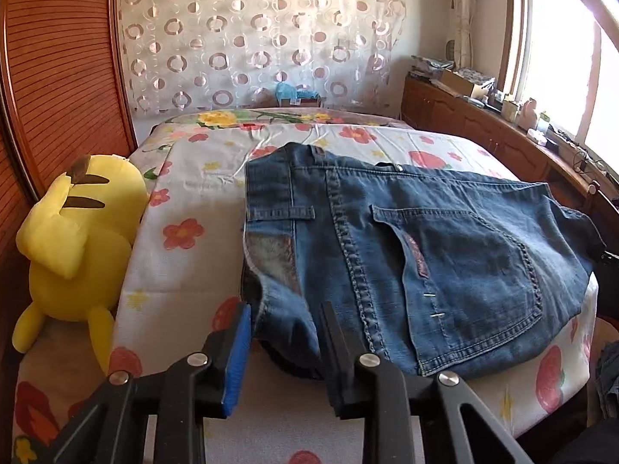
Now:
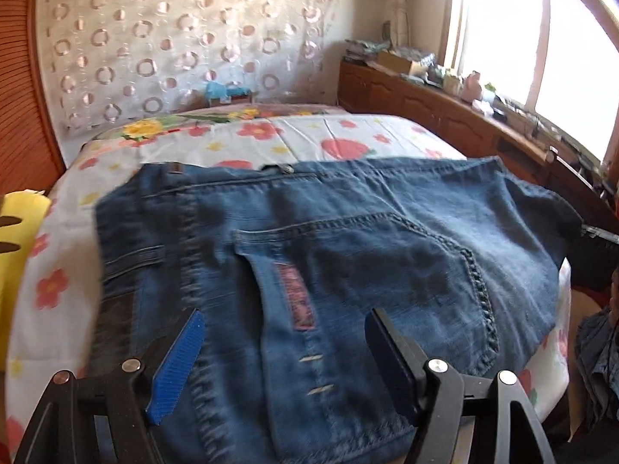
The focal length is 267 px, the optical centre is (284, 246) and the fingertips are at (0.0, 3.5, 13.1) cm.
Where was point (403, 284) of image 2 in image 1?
[481, 259]
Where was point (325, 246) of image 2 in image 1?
[431, 226]
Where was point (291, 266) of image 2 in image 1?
[409, 236]
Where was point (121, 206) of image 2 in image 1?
[278, 169]
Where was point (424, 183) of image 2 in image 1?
[489, 196]
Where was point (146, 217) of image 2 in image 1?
[297, 183]
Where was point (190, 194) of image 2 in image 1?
[335, 173]
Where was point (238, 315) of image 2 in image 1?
[383, 259]
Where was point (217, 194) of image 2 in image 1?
[354, 177]
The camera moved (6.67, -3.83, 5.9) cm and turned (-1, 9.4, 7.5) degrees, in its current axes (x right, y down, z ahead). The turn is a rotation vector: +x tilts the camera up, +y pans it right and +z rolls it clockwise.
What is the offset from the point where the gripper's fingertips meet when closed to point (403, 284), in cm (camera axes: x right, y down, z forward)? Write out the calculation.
In image 1: (481, 259)
Lens distortion: too large to triangulate
Depth: about 15.8 cm
Right of the camera: about 7.7 cm
Down from the camera: about 2.4 cm
From the fingertips = (right, down, depth) - fingertips = (7.7, 2.4, 15.8) - (0.0, 3.5, 13.1) = (7.7, -1.1, 2.7) cm
Would the fingertips close on that exact spot? no
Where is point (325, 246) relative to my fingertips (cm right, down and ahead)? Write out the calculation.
In image 1: (431, 226)
Lens distortion: too large to triangulate
Depth: about 17.8 cm
Right of the camera = (x - centre x) * depth / focal length = (325 - 284) * 17.8 / 267 = 2.7 cm
Down from the camera = (y - centre y) * depth / focal length = (246 - 246) * 17.8 / 267 = 0.0 cm
From the fingertips = (right, down, depth) - fingertips = (2.7, 0.0, 17.8) - (0.0, 3.5, 13.1) = (2.7, -3.5, 4.7) cm
Would the fingertips close on that exact spot? no
